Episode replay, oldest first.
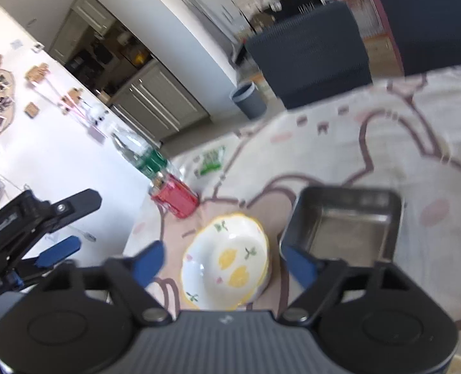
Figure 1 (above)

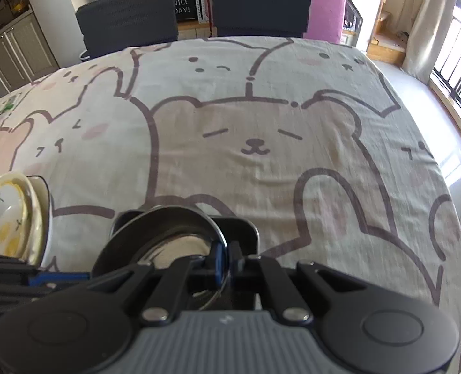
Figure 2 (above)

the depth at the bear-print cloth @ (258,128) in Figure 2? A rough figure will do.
About 32 centimetres.

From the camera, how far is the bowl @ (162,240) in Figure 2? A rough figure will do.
About 19 centimetres.

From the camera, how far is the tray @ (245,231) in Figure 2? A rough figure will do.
About 19 centimetres.

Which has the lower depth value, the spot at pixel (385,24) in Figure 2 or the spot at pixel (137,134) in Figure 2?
The spot at pixel (137,134) in Figure 2.

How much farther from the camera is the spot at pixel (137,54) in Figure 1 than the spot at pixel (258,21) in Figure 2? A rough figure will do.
118 centimetres.

